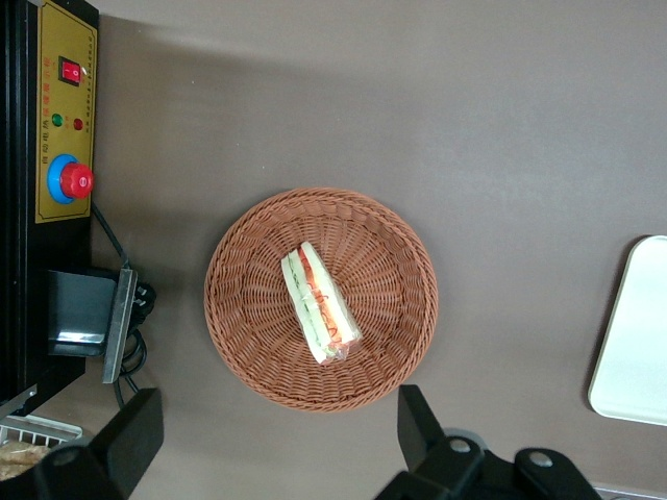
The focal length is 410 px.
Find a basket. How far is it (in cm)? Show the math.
Location: (249, 354)
Endpoints: (203, 300), (438, 300)
Size in the image = 438 - 203 = 235 px
Actual size ≈ 29.4 cm
Depth = focal length × actual size / size in the image = 410 × 29.4 / 235 = 51.3 cm
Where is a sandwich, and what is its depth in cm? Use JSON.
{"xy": [318, 304], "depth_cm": 46.0}
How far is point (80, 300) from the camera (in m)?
0.47
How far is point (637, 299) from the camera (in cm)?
54.5
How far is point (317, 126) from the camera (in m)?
0.52
